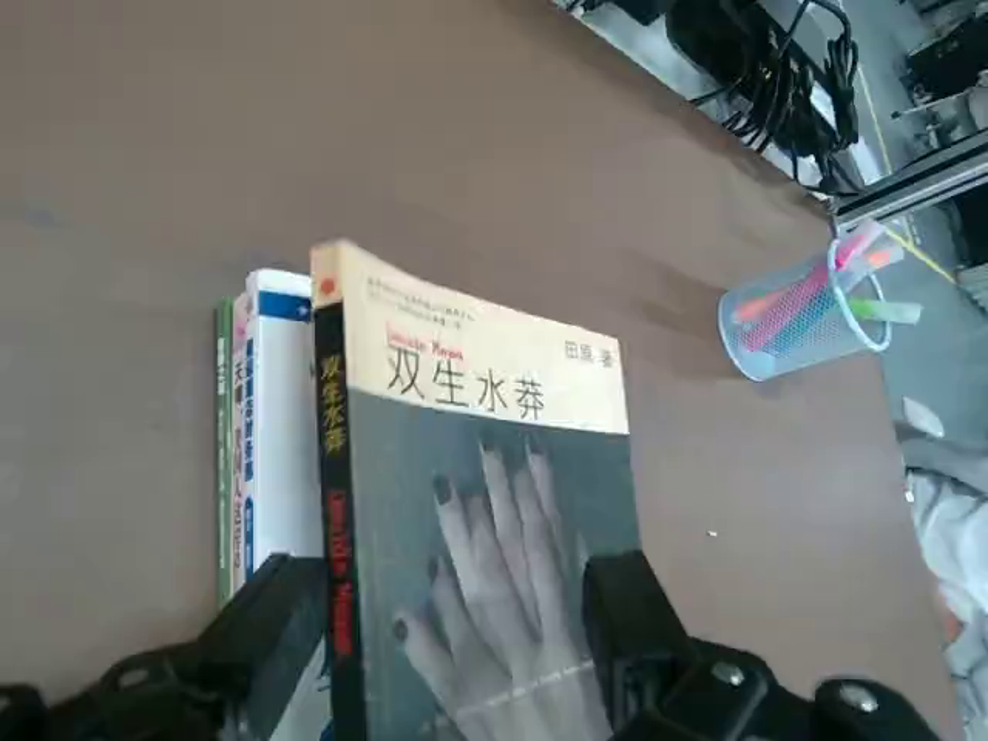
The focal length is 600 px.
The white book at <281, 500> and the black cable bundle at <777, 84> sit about 25.7 inches from each other.
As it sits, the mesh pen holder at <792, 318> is 3.8 inches tall.
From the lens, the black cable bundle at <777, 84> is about 24.2 inches away.
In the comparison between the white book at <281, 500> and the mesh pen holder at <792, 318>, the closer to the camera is the white book.
